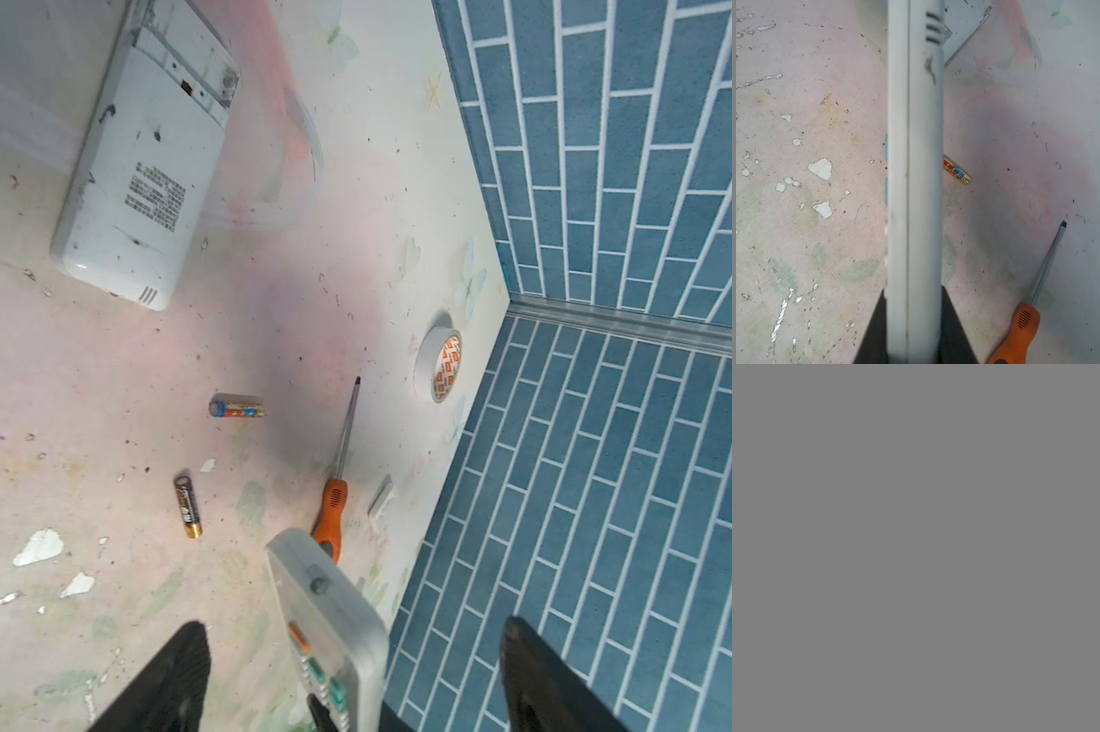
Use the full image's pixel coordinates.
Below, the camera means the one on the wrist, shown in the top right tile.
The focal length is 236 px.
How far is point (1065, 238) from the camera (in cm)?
28.1
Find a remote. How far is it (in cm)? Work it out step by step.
Position in the image: (914, 126)
Edges: (887, 165), (941, 166)
Apparent size = √((941 - 887)² + (166 - 165)²) = 54 px
True size ≈ 1.4 cm
Distance from the camera = focal length · true size / apparent size = 236 · 1.4 / 54 = 6.1 cm
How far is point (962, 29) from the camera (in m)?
0.255
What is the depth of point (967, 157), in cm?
26.0
